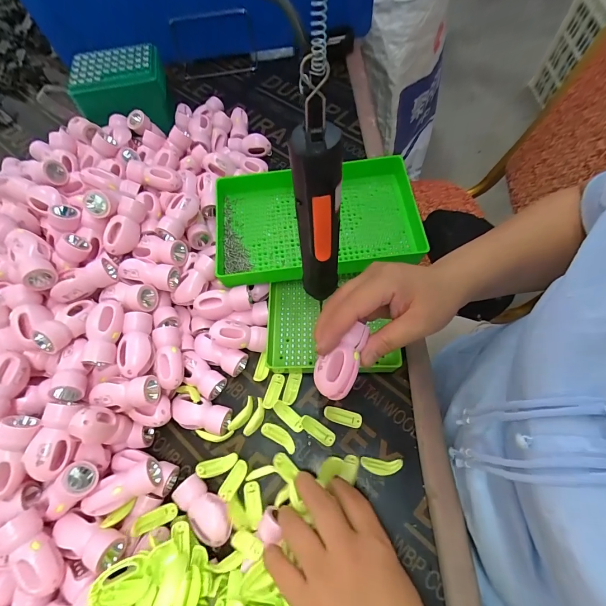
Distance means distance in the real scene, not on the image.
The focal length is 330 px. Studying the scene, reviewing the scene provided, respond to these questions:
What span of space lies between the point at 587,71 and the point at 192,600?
0.978 meters

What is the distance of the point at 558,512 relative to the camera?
7.52 inches

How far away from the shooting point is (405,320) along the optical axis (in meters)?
0.274

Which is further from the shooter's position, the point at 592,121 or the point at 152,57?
the point at 592,121

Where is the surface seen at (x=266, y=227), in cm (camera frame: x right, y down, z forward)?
(-4.7, -9.9, 43.3)

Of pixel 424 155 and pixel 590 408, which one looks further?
pixel 424 155

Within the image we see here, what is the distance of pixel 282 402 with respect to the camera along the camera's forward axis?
0.367m

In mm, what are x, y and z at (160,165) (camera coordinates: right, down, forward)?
(-194, -188, 450)

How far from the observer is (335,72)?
0.659 m

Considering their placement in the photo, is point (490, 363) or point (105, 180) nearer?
point (490, 363)

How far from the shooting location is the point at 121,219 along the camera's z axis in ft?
1.239

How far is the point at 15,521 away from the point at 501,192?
4.716 feet

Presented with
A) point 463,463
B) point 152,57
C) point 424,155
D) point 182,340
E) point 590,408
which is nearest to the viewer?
point 590,408

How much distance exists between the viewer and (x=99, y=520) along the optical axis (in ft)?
0.988

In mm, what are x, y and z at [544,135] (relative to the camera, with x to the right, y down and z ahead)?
(509, -354, 694)

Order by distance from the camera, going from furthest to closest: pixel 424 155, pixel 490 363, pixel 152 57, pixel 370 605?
pixel 424 155 → pixel 152 57 → pixel 490 363 → pixel 370 605

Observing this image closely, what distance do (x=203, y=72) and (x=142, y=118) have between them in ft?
0.811

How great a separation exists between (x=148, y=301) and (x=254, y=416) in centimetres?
17.2

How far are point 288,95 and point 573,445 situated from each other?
2.170 ft

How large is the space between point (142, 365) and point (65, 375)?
68 millimetres

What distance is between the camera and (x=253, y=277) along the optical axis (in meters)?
0.382

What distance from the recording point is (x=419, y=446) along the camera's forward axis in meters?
0.347

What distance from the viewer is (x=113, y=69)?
494 mm
